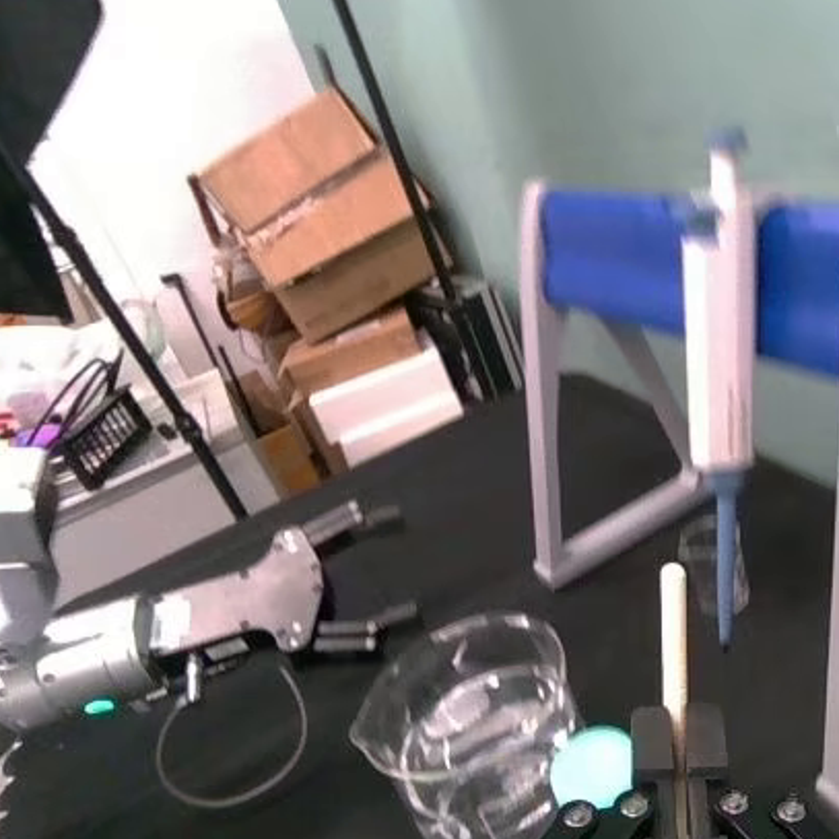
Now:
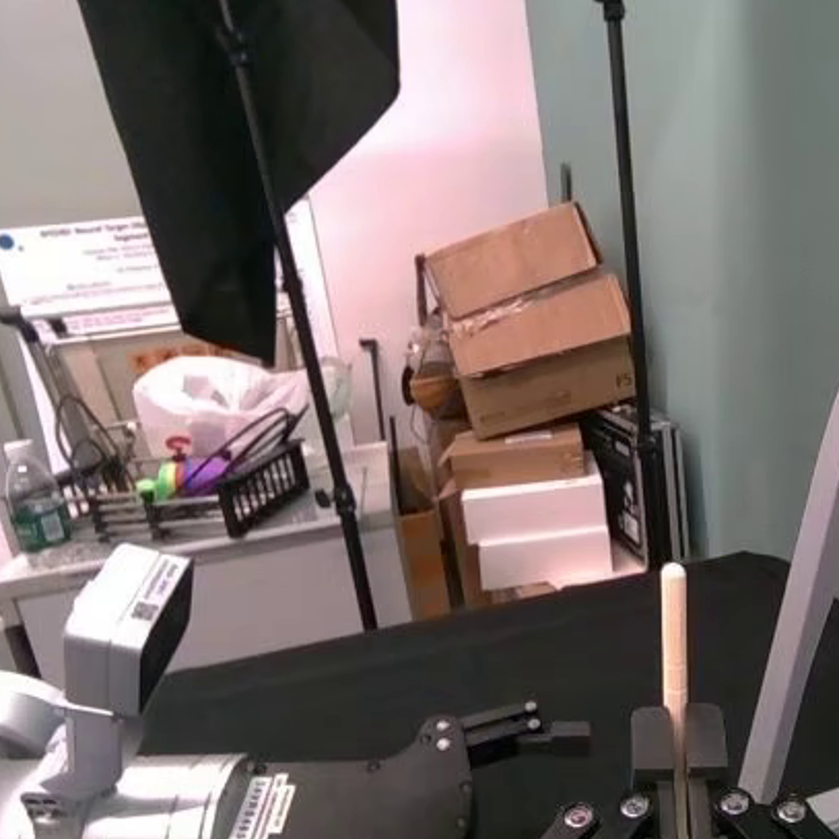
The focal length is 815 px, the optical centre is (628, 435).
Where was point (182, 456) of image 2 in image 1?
[10, 432]
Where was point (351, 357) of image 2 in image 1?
[154, 295]
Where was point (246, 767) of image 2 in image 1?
[147, 601]
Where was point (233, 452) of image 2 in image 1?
[62, 413]
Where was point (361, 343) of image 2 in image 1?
[163, 279]
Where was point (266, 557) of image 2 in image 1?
[131, 500]
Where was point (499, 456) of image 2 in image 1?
[335, 355]
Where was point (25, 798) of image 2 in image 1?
out of view
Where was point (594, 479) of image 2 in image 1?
[431, 353]
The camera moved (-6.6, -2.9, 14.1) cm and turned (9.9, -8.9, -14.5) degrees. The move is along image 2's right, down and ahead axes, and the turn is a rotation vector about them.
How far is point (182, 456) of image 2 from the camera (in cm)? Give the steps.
Match in image 1: (10, 432)
Lens distortion: too large to triangulate
Estimated depth ≈ 133.3 cm
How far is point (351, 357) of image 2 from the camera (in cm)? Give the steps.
Match in image 1: (154, 295)
Lens distortion: small
Without the rotation = (154, 295) rotated by (-9.9, 8.9, 14.5) degrees = (346, 352)
Shift in x = 346 − 351 = -5 px, too small to triangulate
Estimated depth ≈ 255.3 cm
